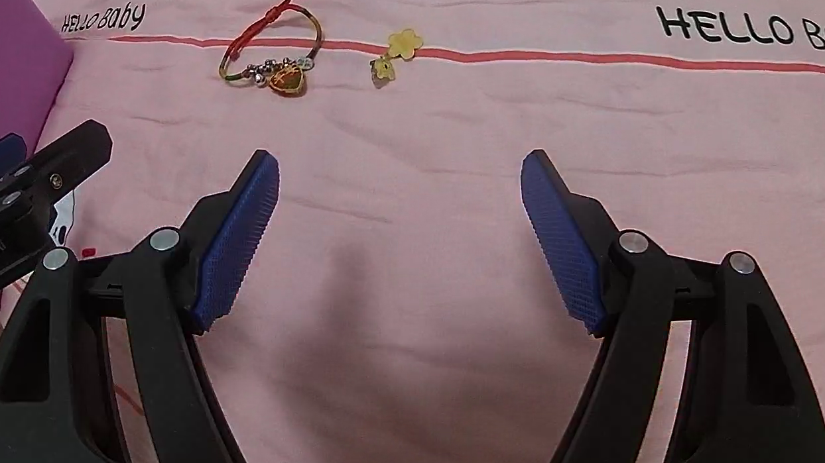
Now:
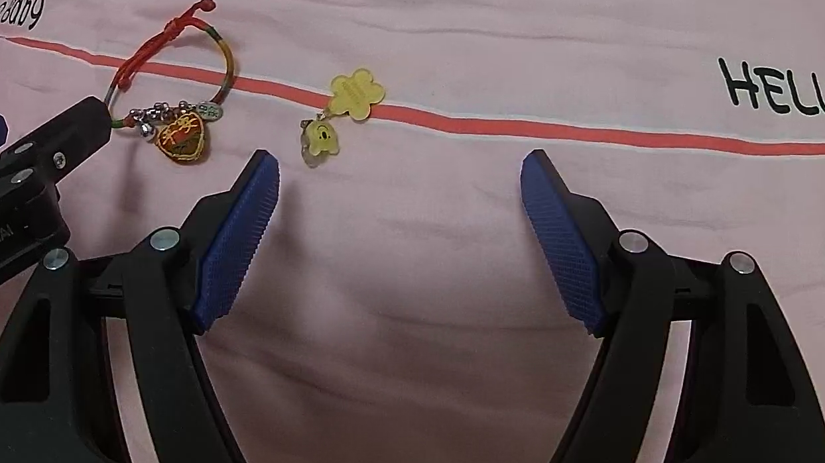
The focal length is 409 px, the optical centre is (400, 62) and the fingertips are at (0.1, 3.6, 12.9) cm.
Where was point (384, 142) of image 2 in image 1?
[424, 70]
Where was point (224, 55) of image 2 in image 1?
[314, 28]
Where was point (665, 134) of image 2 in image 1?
[611, 54]
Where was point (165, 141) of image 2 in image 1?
[276, 82]
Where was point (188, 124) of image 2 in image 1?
[292, 70]
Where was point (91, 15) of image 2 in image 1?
[194, 13]
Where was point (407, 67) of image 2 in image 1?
[437, 26]
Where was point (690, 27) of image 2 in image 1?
out of view
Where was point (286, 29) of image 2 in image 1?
[353, 9]
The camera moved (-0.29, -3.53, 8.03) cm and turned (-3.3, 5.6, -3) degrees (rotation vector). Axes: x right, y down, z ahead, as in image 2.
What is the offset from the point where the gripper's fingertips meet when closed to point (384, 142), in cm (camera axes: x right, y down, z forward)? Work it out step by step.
Same point in image 1: (424, 70)
Lens distortion: small
With the camera's turn undone = (424, 70) rotated by (3.3, -5.6, 3) degrees = (384, 47)
Disparity in y = 47 - 142 = -95 px
Pixels from centre = 47 - 62 = -15 px
Depth = (focal length · move down - pixels from centre · move ahead) / disparity = (409 · (-3.53) - (-15) · 8.03) / (-95) = (-1443.77 - (-120.45)) / (-95) = -1323.32 / (-95) = 13.9 cm
Right of the camera = (x - centre x) · depth / focal length = (384 - 400) · 13.9 / 409 = -0.5 cm
Down from the camera = (y - centre y) · depth / focal length = (142 - 62) · 13.9 / 409 = 2.7 cm
Offset = (right, down, depth) - fingertips = (-0.5, 2.7, 13.9) - (0.1, 3.6, 12.9) = (-0.6, -0.9, 1.0) cm
Would closing now pinch that exact spot? maybe
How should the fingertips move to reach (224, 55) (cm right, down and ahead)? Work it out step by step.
Same point in image 1: (314, 28)
Lens distortion: small
With the camera's turn undone = (314, 28) rotated by (3.3, -5.6, 3) degrees = (273, -3)
Disparity in y = -3 - 55 = -58 px
Pixels from centre = -3 - 62 = -65 px
Depth = (focal length · move down - pixels from centre · move ahead) / disparity = (409 · (-3.53) - (-65) · 8.03) / (-58) = (-1443.77 - (-521.95)) / (-58) = -921.82 / (-58) = 15.9 cm
Right of the camera ≈ -7.3 cm
Down from the camera ≈ -0.3 cm
Offset = (right, down, depth) - fingertips = (-7.3, -0.3, 15.9) - (0.1, 3.6, 12.9) = (-7.4, -3.9, 3.0) cm
Would closing now pinch that exact spot? no
